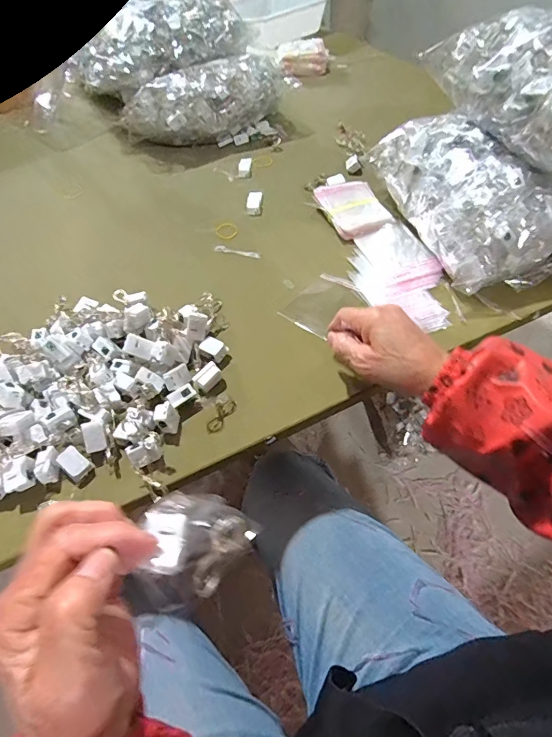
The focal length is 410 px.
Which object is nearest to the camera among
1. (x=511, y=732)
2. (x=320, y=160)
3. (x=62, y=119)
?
(x=511, y=732)

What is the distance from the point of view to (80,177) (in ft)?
2.276

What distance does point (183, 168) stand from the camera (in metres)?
0.699

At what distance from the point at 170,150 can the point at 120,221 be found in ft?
0.754

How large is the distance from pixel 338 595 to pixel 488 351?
10.13 inches

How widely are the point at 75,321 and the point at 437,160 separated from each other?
0.449 meters

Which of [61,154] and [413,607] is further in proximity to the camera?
[61,154]

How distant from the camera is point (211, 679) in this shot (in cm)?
36.6

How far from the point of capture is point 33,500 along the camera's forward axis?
0.350m

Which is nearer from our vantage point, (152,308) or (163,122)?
(152,308)

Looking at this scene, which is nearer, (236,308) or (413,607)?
(413,607)

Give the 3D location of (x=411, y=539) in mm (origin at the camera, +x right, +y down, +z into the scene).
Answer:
(273, 343, 823)

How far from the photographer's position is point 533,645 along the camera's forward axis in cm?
30.6

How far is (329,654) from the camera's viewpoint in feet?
1.224

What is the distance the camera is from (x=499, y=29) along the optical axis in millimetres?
442

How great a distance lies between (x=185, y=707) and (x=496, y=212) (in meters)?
0.539

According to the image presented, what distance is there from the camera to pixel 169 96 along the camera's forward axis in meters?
0.663

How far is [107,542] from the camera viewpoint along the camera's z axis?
185 mm

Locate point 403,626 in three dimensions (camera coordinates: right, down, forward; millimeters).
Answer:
(112, 225, 359)

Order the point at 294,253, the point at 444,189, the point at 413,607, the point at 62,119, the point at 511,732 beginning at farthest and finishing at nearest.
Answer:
1. the point at 62,119
2. the point at 294,253
3. the point at 444,189
4. the point at 413,607
5. the point at 511,732

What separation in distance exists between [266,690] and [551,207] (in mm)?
816

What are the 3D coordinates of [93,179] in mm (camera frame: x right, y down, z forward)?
(-304, -315, 684)

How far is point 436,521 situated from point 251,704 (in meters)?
0.589
